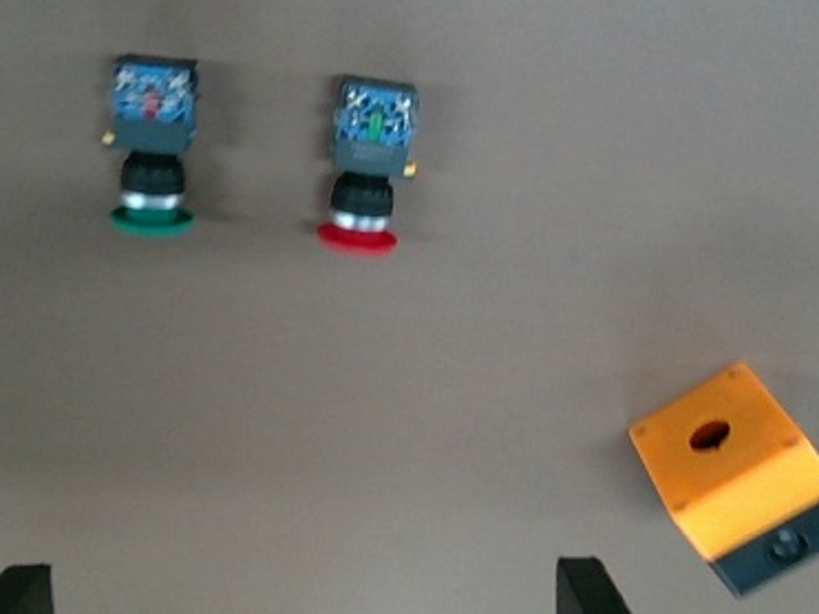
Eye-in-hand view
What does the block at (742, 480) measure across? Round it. Approx. 0.07m.
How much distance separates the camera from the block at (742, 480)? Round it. Approx. 0.39m.
